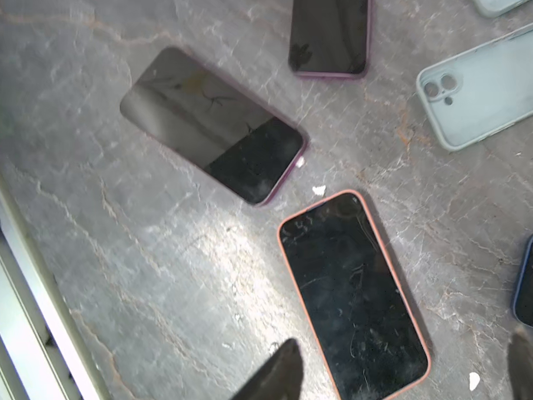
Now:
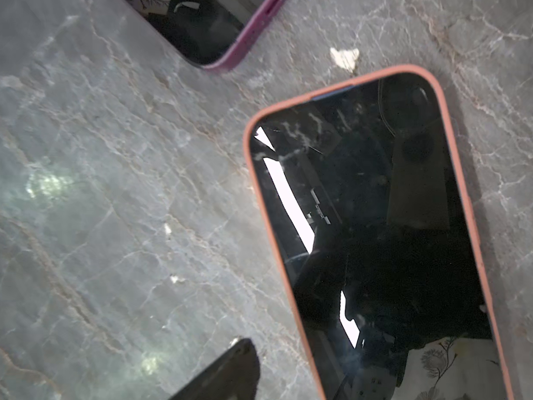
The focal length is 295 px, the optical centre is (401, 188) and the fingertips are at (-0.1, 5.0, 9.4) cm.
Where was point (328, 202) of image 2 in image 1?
[319, 254]
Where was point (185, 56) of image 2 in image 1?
[245, 201]
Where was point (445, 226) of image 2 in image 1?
[373, 254]
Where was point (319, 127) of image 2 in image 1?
[311, 222]
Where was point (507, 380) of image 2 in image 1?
[418, 329]
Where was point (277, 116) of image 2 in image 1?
[291, 220]
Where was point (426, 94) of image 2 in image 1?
[356, 200]
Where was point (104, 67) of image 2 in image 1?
[203, 213]
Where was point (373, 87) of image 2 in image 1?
[333, 201]
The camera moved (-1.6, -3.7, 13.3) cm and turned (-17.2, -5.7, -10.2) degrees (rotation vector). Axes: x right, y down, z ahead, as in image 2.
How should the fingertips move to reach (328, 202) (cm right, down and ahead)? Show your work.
Same point in image 1: (319, 254)
Lens distortion: small, but non-square pixels can throw off triangulation
Depth ≈ 10.8 cm
Right of the camera = (x − centre x) × depth ÷ focal length = (328 − 401) × 10.8 ÷ 295 = -2.7 cm
Down from the camera = (y − centre y) × depth ÷ focal length = (202 − 188) × 10.8 ÷ 295 = 0.5 cm
Offset = (right, down, depth) − fingertips = (-2.7, 0.5, 10.8) − (-0.1, 5.0, 9.4) = (-2.6, -4.5, 1.4) cm
Between the fingers? no
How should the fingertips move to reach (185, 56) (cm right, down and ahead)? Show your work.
Same point in image 1: (245, 201)
Lens distortion: small
With the camera's turn undone = (245, 201) rotated by (17.2, 5.7, 10.2) degrees = (283, 87)
Parallax in x = 283 − 185 = 98 px
Pixels from centre = 283 − 401 = -118 px
Depth = (focal length × move right − pixels from centre × move ahead) ÷ parallax = (295 × (-1.6) − (-118) × 13.3) ÷ 98 = (-472 − (-1569.4)) ÷ 98 = 1097.4 ÷ 98 = 11.2 cm
Right of the camera ≈ -8.3 cm
Down from the camera ≈ -4.7 cm
Offset = (right, down, depth) − fingertips = (-8.3, -4.7, 11.2) − (-0.1, 5.0, 9.4) = (-8.2, -9.7, 1.8) cm
Between the fingers? no
